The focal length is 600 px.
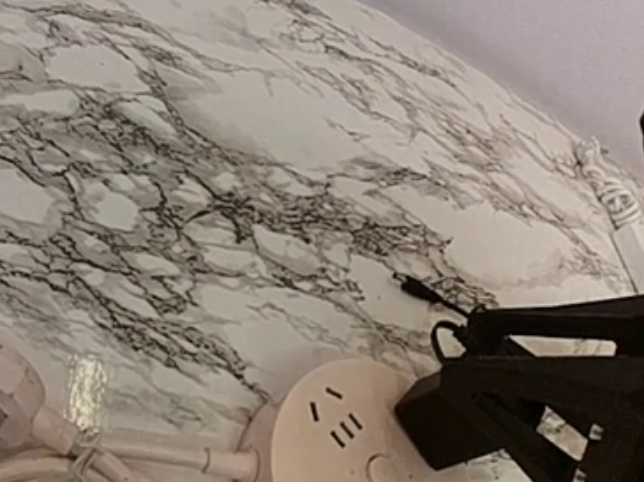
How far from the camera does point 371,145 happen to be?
1.327 ft

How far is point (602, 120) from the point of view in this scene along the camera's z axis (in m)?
0.721

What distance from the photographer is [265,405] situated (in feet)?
0.765

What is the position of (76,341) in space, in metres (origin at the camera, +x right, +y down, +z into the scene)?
(-0.094, 0.038, 0.214)

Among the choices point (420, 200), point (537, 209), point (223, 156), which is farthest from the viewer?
point (537, 209)

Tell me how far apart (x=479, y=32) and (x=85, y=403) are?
0.565 metres

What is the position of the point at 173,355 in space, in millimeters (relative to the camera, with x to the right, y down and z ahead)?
(-60, 47, 235)

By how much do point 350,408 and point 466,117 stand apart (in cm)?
35.9

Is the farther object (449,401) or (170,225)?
(170,225)

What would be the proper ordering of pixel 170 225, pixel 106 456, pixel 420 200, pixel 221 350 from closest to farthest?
pixel 106 456
pixel 221 350
pixel 170 225
pixel 420 200

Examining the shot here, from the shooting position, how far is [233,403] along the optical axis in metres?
0.238

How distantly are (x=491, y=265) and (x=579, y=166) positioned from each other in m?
0.309

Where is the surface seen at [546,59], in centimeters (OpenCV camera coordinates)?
(26.2, -21.3, 64.3)

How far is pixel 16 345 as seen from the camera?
19.9cm

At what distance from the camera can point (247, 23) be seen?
41.3 centimetres

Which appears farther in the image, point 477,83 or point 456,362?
point 477,83

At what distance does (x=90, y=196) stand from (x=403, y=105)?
0.934ft

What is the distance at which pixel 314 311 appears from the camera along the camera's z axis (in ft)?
0.957

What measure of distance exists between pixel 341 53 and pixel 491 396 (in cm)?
32.8

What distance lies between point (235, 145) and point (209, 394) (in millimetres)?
149

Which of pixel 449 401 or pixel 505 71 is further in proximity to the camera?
pixel 505 71

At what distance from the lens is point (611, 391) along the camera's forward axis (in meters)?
0.164

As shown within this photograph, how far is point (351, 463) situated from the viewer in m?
0.220
